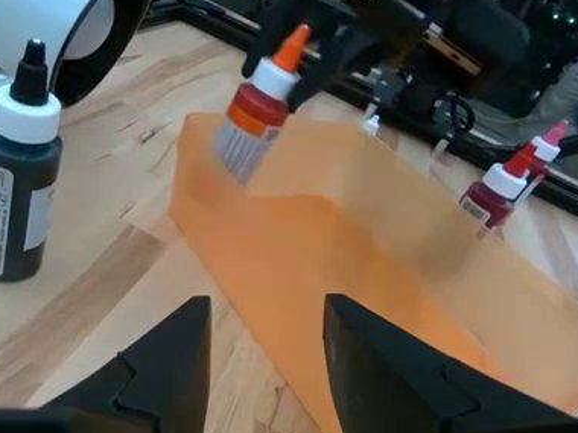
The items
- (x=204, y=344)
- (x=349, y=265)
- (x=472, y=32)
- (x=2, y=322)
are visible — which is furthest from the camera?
(x=349, y=265)

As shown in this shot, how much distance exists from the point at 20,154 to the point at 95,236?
0.10m

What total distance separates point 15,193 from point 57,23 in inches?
4.06

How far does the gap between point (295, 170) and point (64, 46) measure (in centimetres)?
22.1

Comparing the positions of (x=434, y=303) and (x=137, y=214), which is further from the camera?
(x=434, y=303)

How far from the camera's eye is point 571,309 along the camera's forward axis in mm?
325

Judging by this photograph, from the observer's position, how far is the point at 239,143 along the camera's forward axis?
0.30 meters

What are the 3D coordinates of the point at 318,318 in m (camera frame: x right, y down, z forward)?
(0.013, 0.049, 0.236)

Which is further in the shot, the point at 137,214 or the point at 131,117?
the point at 131,117

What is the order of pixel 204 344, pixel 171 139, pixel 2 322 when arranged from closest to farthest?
pixel 204 344
pixel 2 322
pixel 171 139

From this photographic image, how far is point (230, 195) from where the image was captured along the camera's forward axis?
0.28m

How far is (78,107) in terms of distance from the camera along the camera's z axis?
1.348 feet

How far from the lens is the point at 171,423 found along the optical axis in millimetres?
64

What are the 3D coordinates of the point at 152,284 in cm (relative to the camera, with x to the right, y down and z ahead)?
(-8.1, 4.0, 28.2)

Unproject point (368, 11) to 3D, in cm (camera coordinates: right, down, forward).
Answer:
(4.2, -11.1, 27.6)

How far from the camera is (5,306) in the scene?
0.744ft

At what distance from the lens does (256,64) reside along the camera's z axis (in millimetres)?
298

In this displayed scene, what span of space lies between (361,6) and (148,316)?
8.41 inches

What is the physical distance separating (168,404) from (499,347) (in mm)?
341

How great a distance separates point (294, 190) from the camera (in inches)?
17.44

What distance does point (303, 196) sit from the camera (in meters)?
0.45

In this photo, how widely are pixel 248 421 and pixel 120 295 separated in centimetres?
9.7

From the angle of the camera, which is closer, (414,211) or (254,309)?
(254,309)
